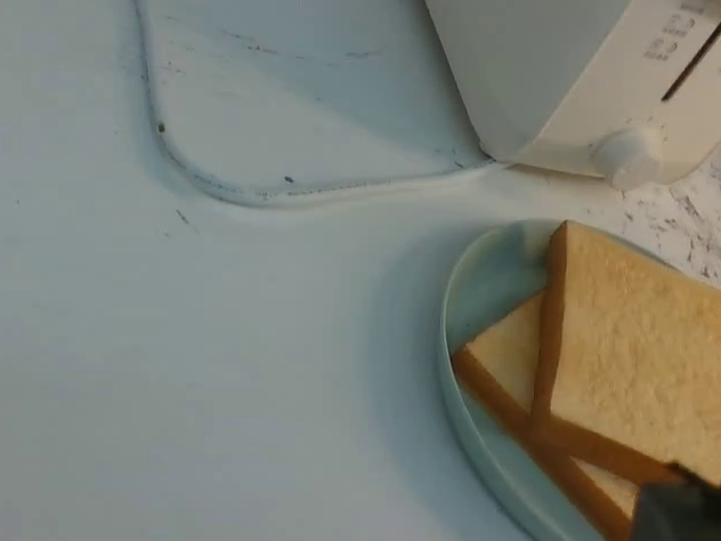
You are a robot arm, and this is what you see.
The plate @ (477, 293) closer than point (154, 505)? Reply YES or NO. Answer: NO.
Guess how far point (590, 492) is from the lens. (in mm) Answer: Around 398 mm.
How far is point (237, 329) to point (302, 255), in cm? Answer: The distance is about 5.5 cm.
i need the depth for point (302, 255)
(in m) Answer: Somewhere near 0.441 m.
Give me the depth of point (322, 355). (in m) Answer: 0.413 m, roughly.
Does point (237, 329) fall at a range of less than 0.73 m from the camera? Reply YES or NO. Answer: YES.
